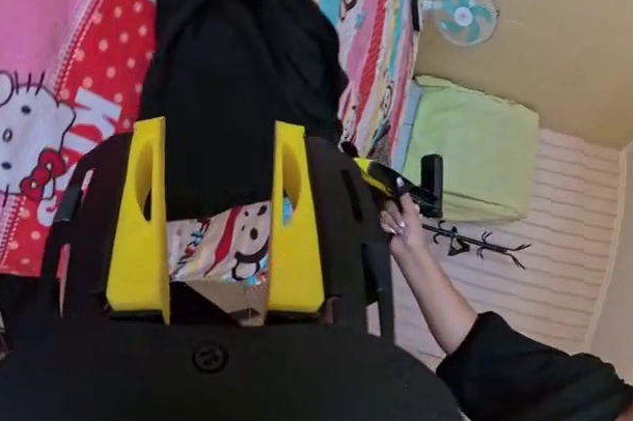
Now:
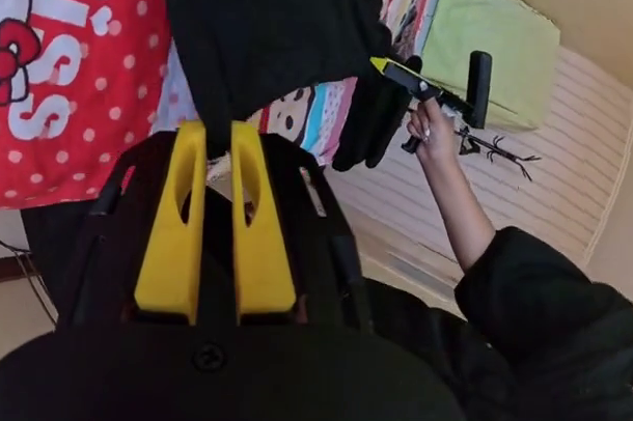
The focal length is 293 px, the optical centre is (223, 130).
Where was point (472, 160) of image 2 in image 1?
[462, 259]
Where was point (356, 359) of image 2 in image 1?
on the gripper
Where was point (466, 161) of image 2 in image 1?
[456, 261]
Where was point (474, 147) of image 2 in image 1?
[463, 246]
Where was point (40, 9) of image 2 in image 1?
[68, 144]
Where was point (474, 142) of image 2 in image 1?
[463, 241]
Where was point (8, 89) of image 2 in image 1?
[41, 191]
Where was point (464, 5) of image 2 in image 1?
[443, 110]
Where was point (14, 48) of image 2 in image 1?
[49, 166]
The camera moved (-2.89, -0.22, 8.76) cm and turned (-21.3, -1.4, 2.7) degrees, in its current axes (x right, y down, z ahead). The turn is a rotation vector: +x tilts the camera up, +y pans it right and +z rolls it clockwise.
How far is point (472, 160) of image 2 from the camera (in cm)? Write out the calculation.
Match in image 1: (462, 259)
Lens distortion: too large to triangulate
Depth ≈ 204.5 cm
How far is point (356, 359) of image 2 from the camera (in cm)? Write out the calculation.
Match in image 1: it moves with the camera, so can't triangulate
Depth ≈ 4.5 cm
